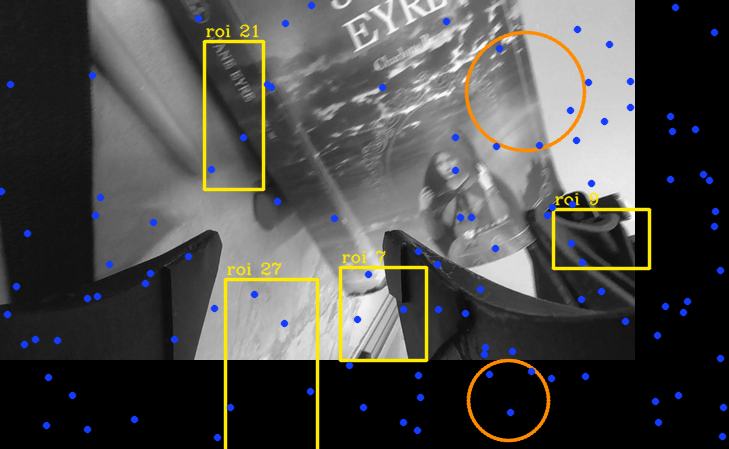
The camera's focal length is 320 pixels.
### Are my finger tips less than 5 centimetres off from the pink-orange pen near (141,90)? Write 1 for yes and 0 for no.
0

